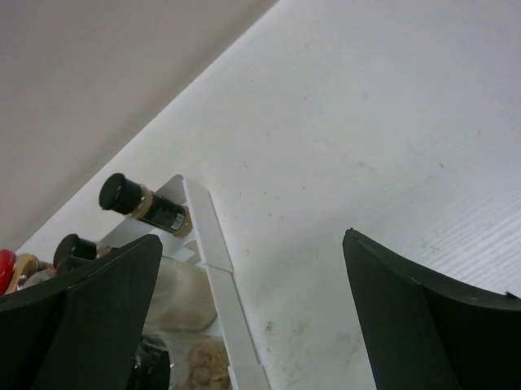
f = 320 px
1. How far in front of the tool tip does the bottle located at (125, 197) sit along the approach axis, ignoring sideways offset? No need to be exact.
Counting only the direction the gripper points, the bottle located at (125, 197) is ahead of the jaw tips by 13 cm.
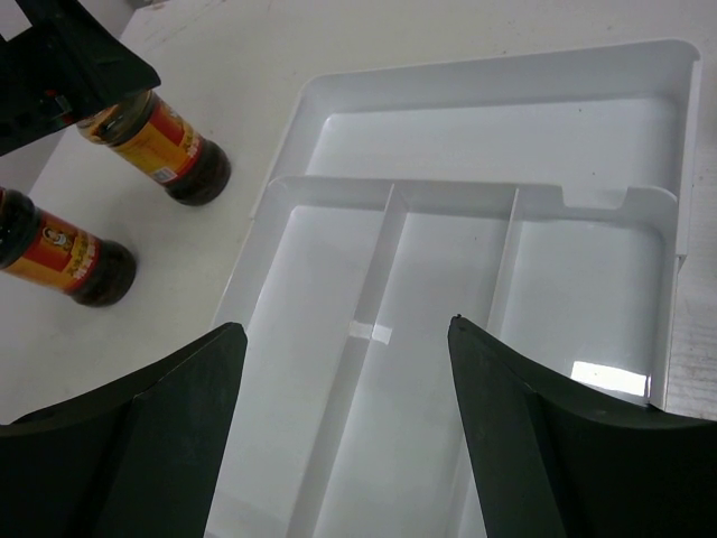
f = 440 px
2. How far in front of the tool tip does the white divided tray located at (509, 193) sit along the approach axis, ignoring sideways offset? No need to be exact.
Counting only the direction the gripper points, the white divided tray located at (509, 193) is ahead of the jaw tips by 12 cm.
